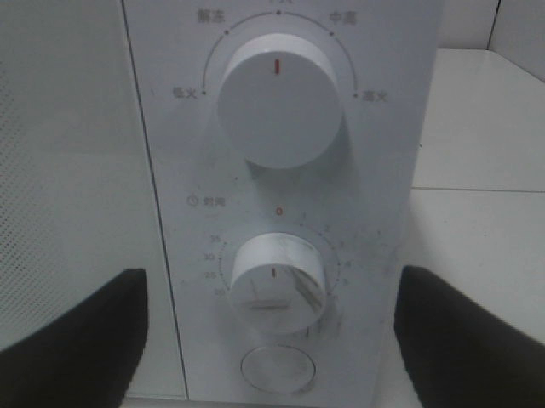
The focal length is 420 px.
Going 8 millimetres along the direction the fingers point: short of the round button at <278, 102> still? yes
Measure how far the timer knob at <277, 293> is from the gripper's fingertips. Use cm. Something like 3.8 centimetres.
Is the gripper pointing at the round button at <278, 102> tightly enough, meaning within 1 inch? no
